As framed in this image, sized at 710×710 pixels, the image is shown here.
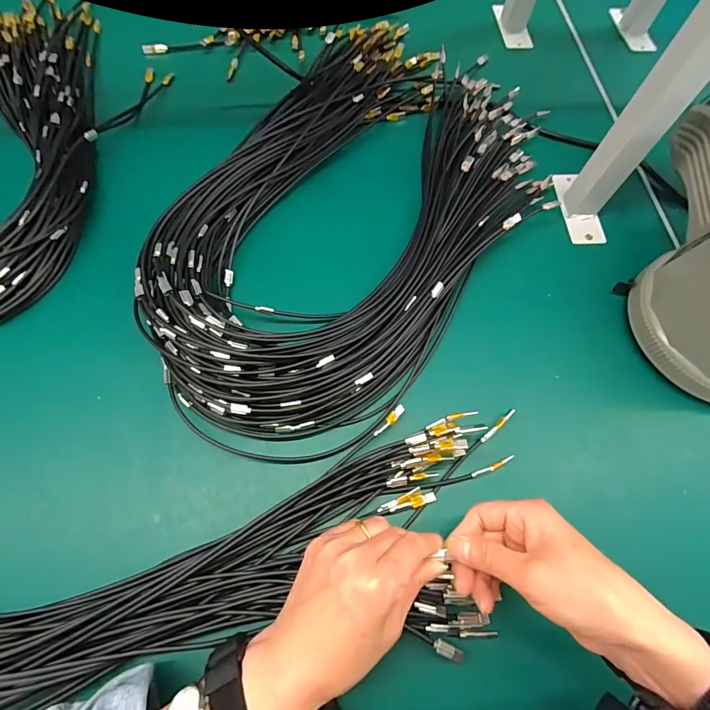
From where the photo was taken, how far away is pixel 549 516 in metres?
0.258

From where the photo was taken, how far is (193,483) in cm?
34.4

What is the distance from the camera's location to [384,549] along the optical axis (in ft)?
0.821

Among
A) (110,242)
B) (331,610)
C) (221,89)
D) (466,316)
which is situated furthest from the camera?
(221,89)

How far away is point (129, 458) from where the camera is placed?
349 millimetres

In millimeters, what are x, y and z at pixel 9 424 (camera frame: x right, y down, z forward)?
(-324, 65, 381)

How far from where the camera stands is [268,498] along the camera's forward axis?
33.8 centimetres

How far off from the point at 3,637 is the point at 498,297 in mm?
487

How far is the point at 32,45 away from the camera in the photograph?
0.535 metres

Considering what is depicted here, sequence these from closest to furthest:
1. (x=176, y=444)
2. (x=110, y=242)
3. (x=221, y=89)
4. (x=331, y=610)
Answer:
(x=331, y=610) → (x=176, y=444) → (x=110, y=242) → (x=221, y=89)

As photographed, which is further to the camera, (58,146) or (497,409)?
(58,146)

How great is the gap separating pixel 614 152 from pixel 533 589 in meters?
0.390

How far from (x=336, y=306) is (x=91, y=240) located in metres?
0.272

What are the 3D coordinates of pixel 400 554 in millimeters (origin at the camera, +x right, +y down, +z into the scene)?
(28, 121, 247)

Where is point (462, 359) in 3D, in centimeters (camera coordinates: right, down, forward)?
(10.4, 0.5, 39.2)

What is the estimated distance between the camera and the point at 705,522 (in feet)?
1.132

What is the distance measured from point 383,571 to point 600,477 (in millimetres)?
234

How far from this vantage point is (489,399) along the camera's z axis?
1.250ft

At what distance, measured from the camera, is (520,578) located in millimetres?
242

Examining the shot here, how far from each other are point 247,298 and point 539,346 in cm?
29.6

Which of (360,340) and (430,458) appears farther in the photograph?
(360,340)

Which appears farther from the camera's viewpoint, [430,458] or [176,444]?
[176,444]

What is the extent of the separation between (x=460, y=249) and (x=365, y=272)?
0.355 feet
